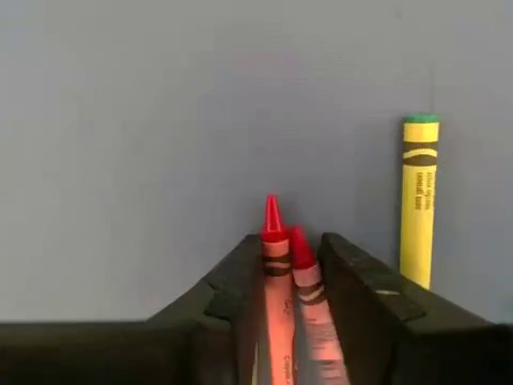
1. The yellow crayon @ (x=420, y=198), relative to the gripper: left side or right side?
right
